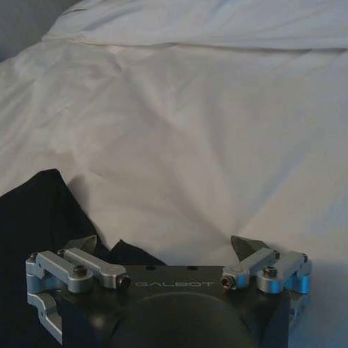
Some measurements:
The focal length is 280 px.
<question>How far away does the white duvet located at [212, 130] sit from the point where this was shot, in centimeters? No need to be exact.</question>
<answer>roughly 29 cm</answer>
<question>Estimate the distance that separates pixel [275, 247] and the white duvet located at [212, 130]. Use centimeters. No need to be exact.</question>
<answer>roughly 14 cm</answer>
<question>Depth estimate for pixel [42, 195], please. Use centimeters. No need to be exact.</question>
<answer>roughly 30 cm</answer>
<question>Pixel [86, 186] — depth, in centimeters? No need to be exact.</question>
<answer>roughly 30 cm</answer>
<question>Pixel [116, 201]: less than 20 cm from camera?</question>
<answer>no</answer>
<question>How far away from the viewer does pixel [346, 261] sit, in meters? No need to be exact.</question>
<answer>roughly 0.17 m</answer>
